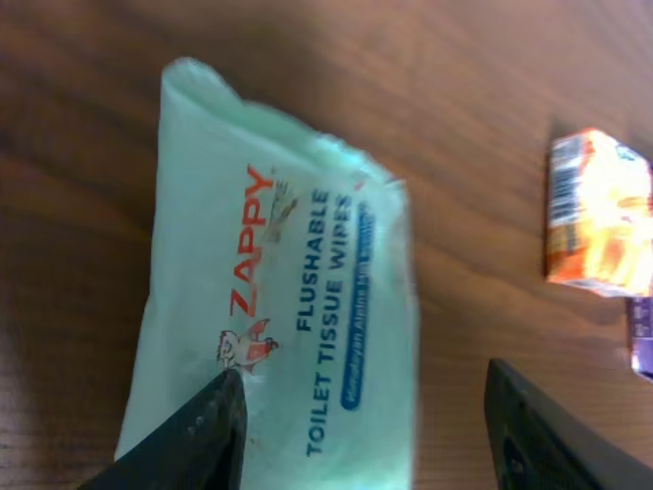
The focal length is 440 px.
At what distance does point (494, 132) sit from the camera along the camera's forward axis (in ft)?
0.659

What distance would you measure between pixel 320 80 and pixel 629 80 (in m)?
0.251

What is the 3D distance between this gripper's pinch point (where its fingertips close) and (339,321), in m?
0.022

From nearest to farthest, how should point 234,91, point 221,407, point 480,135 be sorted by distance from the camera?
1. point 221,407
2. point 234,91
3. point 480,135

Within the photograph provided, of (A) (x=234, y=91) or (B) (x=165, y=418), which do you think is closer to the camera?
(B) (x=165, y=418)

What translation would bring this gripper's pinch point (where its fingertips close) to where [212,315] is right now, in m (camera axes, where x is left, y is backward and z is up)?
(0.034, -0.015, 0.017)

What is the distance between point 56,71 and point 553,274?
0.204m

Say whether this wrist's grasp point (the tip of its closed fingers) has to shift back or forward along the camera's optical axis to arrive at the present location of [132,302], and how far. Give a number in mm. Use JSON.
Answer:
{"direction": "forward", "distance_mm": 22}

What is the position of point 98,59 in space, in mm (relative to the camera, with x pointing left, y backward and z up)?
(59, -118, 49)

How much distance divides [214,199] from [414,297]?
0.085 m

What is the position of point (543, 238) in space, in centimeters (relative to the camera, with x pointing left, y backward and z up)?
(-10.8, -21.2, 0.3)

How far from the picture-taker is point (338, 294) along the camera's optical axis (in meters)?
0.111

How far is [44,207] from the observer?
0.358 ft

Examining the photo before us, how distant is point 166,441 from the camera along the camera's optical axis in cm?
6.9

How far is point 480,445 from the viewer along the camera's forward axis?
0.573 feet

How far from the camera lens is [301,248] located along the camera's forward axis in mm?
113

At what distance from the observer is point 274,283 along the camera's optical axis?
112 millimetres

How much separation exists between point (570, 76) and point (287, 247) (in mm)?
221

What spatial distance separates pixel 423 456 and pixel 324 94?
13.5 cm

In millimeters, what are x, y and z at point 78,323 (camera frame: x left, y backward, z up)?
(60, -110, -19)

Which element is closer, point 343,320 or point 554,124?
point 343,320

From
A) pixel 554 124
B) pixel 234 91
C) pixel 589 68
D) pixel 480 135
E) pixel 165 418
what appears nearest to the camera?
pixel 165 418

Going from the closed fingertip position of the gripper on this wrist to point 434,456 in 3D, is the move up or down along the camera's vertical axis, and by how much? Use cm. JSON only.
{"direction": "down", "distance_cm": 4.4}

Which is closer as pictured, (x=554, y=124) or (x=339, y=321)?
(x=339, y=321)

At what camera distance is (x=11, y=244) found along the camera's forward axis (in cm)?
10.5

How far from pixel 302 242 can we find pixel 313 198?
0.012 m

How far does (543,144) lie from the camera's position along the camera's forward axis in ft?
0.724
